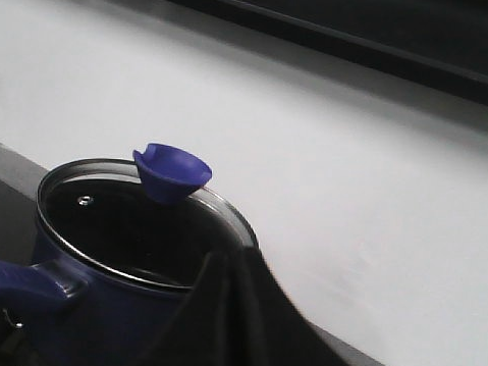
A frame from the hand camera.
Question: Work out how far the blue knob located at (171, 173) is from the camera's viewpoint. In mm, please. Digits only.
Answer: 391

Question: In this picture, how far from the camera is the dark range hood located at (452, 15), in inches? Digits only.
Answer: 18.8

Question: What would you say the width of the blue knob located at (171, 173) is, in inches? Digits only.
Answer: 2.0

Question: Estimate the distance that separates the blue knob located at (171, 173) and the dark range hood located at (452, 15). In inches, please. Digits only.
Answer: 12.1

